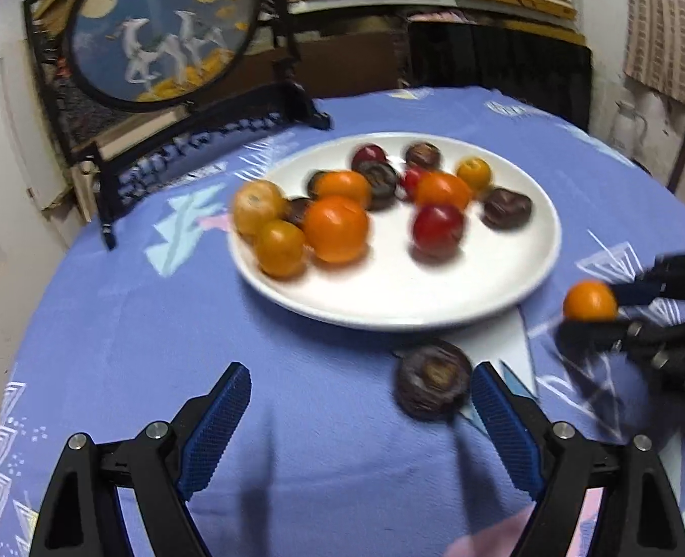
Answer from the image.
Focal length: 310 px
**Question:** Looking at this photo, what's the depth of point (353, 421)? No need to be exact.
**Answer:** Approximately 0.15m.

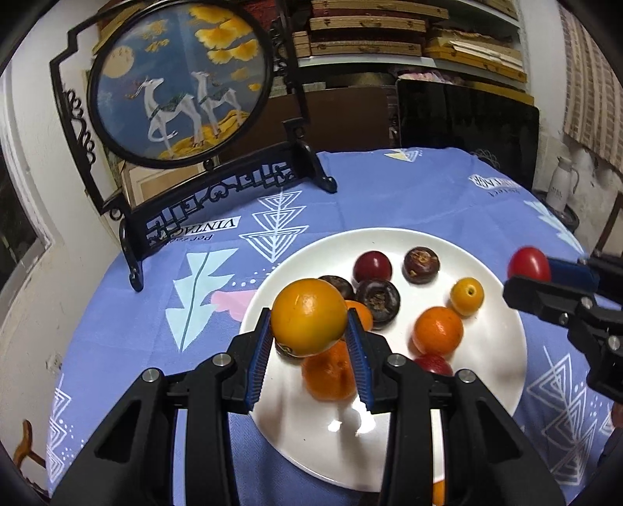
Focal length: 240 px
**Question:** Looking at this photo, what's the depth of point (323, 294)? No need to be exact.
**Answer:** Approximately 0.11m.

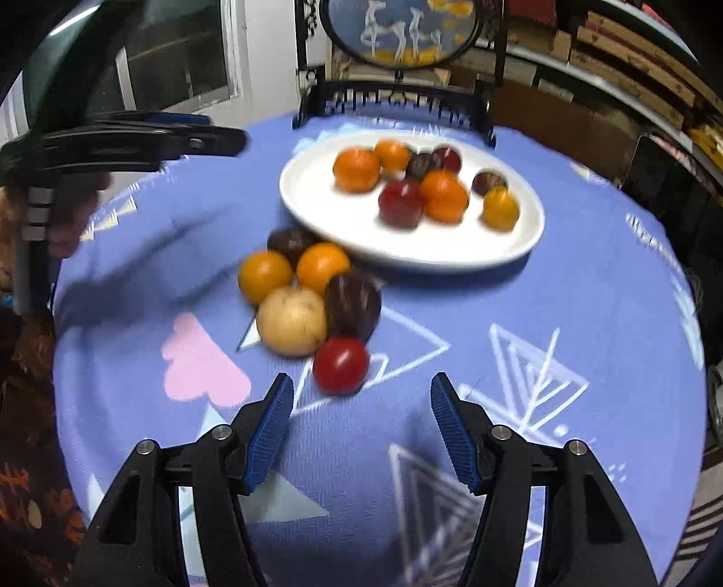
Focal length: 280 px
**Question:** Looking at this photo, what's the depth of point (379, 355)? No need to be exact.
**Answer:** Approximately 0.16m.

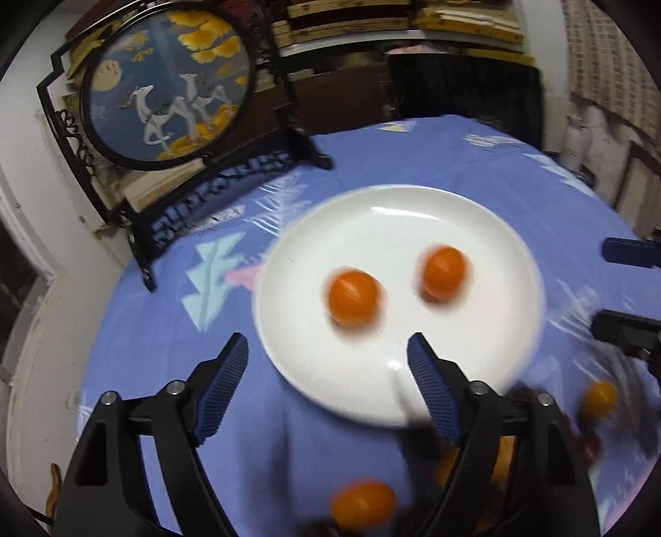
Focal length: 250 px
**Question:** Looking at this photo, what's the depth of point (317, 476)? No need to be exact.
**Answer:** Approximately 0.14m.

